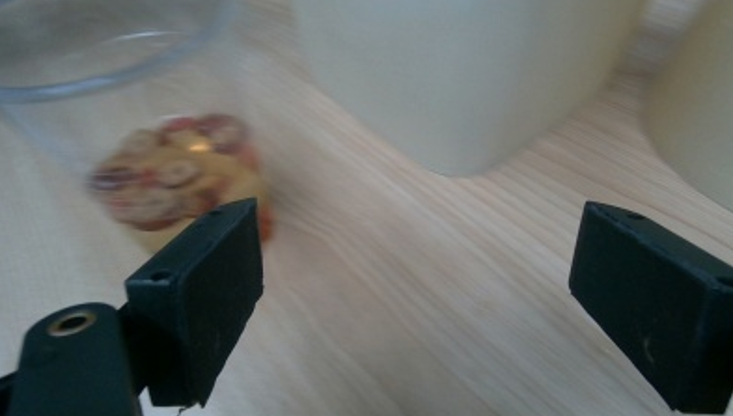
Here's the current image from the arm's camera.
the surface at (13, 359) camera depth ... 0.14m
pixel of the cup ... (168, 165)
